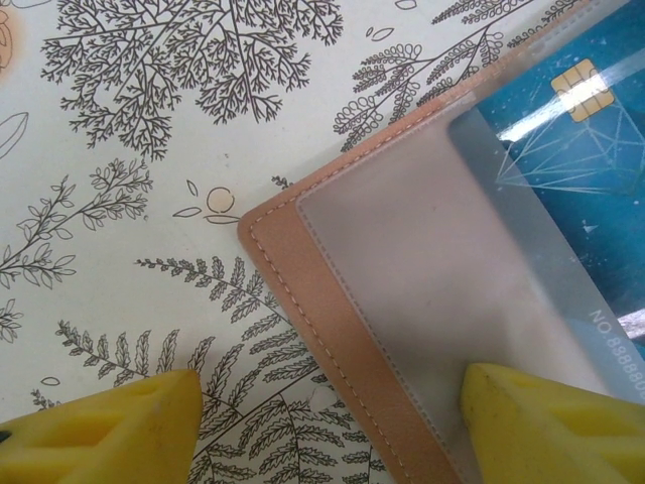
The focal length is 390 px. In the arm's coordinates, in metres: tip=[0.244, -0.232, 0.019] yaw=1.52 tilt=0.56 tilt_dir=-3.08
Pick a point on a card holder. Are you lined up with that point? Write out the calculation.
Card holder: at (302, 282)
Spot straight below the gripper: (334, 381)
Offset right in the image ≈ -0.007 m
Offset up in the image ≈ 0.026 m
Image right, in the arm's axes = (cos(yaw), sin(yaw)) = (cos(1.52), sin(1.52)) = (0.051, 0.999)
Image up, in the arm's axes = (-sin(yaw), cos(yaw)) = (-0.999, 0.051)
Move = offset right × image right + offset up × image up = -0.007 × (0.051, 0.999) + 0.026 × (-0.999, 0.051) = (-0.026, -0.006) m
Target = tip + move = (0.244, -0.232) + (-0.026, -0.006) = (0.218, -0.238) m
Distance to move = √((-0.026)² + (-0.006)²) = 0.027 m
Lined up (within 0.02 m)? 0.027 ≥ 0.02, so no
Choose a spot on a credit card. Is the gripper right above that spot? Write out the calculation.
Credit card: at (574, 171)
Spot straight below the gripper: (334, 381)
Offset right in the image ≈ 0.059 m
Offset up in the image ≈ 0.050 m
Image right, in the arm's axes = (cos(yaw), sin(yaw)) = (cos(1.52), sin(1.52)) = (0.051, 0.999)
Image up, in the arm's axes = (-sin(yaw), cos(yaw)) = (-0.999, 0.051)
Move = offset right × image right + offset up × image up = 0.059 × (0.051, 0.999) + 0.050 × (-0.999, 0.051) = (-0.047, 0.061) m
Target = tip + move = (0.244, -0.232) + (-0.047, 0.061) = (0.197, -0.171) m
Distance to move = √((-0.047)² + 0.061²) = 0.077 m
Lined up (within 0.02 m)? 0.077 ≥ 0.02, so no
